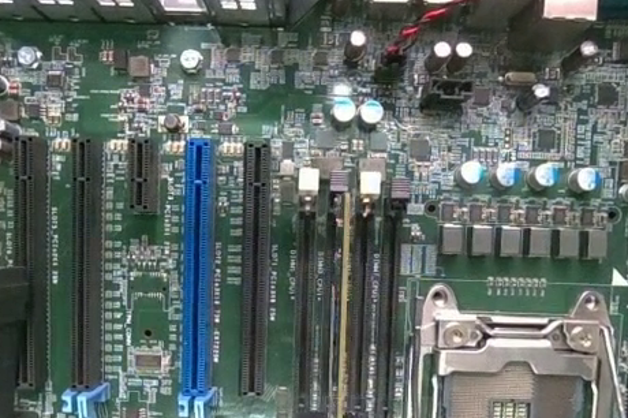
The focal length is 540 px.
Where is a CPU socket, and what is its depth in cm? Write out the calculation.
Location: (515, 411)
Opposite edges: (433, 394), (615, 402)
Size in the image = √((615 - 433)² + (402 - 394)²) = 182 px
Real size ≈ 7.0 cm
Depth = focal length × real size / size in the image = 540 × 7.0 / 182 = 20.8 cm
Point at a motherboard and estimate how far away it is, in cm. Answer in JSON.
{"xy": [515, 84], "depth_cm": 19.2}
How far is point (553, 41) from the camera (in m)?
0.183
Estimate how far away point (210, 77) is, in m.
0.194
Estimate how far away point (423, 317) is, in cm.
19.7
